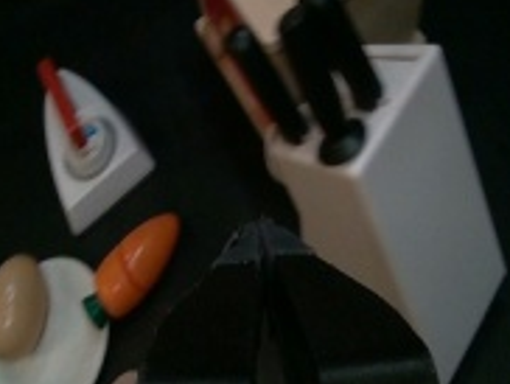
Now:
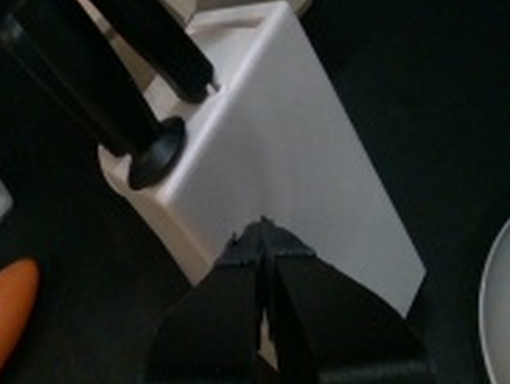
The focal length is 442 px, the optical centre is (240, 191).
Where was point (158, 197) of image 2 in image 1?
[347, 173]
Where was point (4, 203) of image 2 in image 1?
[149, 165]
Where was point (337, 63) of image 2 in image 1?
hidden
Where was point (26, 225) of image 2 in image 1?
[165, 187]
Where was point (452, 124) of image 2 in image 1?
out of view
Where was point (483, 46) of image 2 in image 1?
out of view
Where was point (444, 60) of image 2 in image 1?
out of view
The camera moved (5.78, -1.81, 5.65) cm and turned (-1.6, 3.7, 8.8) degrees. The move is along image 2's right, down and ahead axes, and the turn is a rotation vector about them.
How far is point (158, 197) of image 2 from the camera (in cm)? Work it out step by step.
Same point in image 1: (347, 173)
Lens distortion: small
Corrected for the turn = (347, 173) rotated by (1.6, -3.7, -8.8) degrees = (313, 147)
Parallax in x = 313 − 158 = 155 px
Pixels from centre = 313 − 240 = 73 px
Depth = (focal length × move right − pixels from centre × move ahead) / parallax = (442 × 5.78 − 73 × 5.65) / 155 = (2554.76 − 412.45) / 155 = 2142.31 / 155 = 13.8 cm
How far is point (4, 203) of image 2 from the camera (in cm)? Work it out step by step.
Same point in image 1: (149, 165)
Lens distortion: small, but non-square pixels can throw off triangulation
Depth ≈ 28.7 cm
